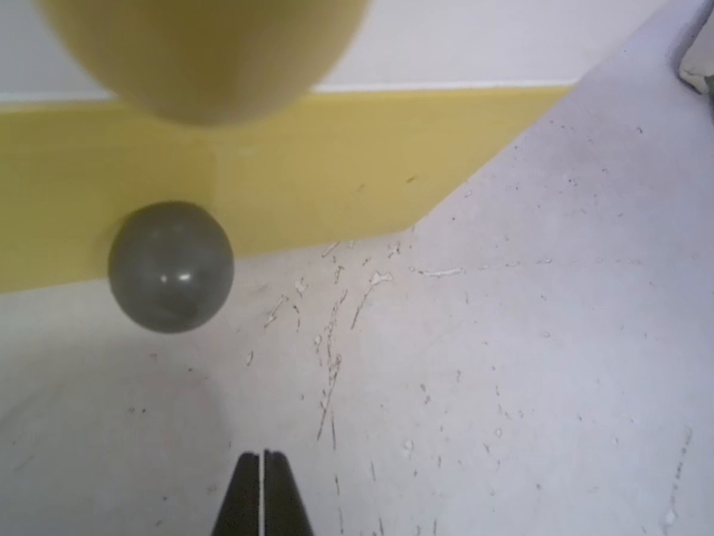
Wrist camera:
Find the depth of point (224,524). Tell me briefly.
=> The camera sees point (224,524) at a depth of 7.0 centimeters.
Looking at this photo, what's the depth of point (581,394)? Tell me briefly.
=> Looking through the camera, point (581,394) is about 17.6 centimeters away.
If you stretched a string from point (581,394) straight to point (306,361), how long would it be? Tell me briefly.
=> A string stretched from point (581,394) to point (306,361) would measure 10.8 centimeters.
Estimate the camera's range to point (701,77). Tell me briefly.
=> From the lens, point (701,77) is about 29.3 centimeters away.
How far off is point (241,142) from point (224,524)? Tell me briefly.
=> The Euclidean distance from point (224,524) to point (241,142) measures 6.6 centimeters.
